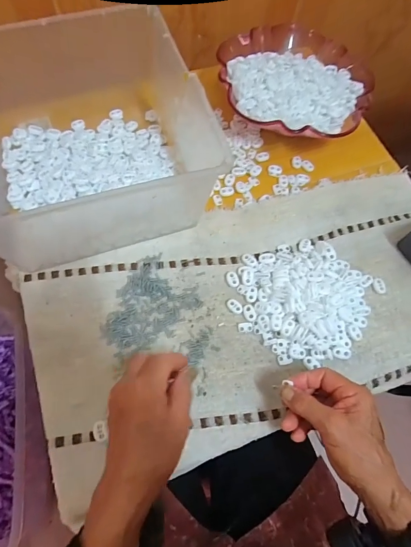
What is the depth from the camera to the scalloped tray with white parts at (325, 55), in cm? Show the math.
Edges: (220, 80), (374, 80)
Physical size across the line of sight ≈ 25.6 cm
Size in the image = 374 − 220 = 154 px
Focal length ≈ 340 px
Depth = focal length × physical size / size in the image = 340 × 25.6 / 154 = 56.5 cm
